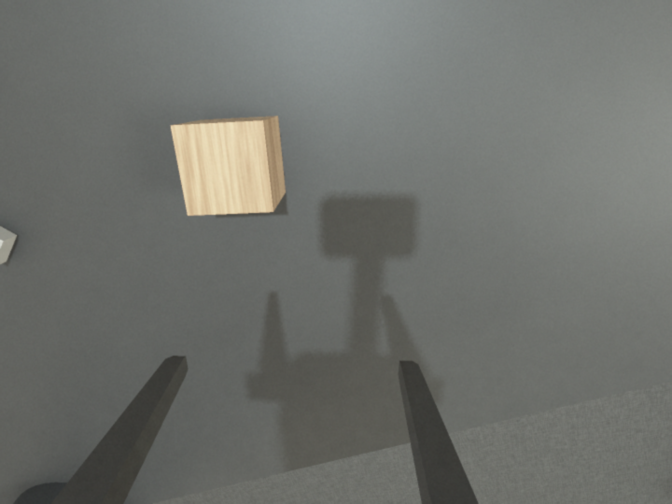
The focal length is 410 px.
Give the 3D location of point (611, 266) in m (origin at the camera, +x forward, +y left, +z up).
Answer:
(0.216, -0.147, -0.008)

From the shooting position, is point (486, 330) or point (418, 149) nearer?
point (418, 149)

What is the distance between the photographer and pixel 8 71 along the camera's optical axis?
0.617 feet

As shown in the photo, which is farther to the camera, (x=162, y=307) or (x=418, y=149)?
(x=162, y=307)

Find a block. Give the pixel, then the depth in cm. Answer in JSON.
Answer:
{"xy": [230, 164], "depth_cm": 16.4}

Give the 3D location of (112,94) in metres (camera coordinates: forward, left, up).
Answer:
(0.191, 0.105, 0.074)

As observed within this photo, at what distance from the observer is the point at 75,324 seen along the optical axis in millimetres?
237

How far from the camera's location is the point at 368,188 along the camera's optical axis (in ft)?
0.668

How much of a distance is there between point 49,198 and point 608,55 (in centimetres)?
27.7

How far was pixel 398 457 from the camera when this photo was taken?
136.9 cm

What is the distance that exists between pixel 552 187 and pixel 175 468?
29.2 cm

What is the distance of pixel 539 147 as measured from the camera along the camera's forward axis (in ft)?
0.638

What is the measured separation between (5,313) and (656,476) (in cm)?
185.4

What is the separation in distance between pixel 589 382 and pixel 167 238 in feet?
0.845

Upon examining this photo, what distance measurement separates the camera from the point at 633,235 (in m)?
0.209

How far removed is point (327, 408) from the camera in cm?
25.5

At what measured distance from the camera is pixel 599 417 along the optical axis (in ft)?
4.220
